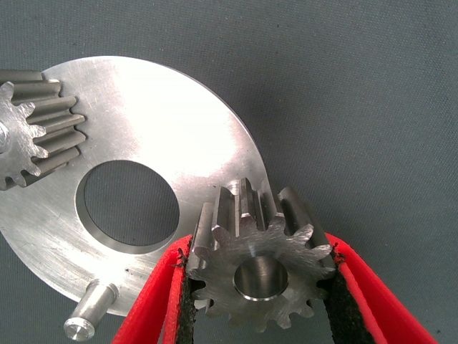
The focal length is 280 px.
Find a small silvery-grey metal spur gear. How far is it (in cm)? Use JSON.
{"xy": [261, 266], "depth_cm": 7.9}
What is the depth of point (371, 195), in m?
0.134
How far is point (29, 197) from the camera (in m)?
0.130
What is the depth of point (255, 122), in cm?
12.3
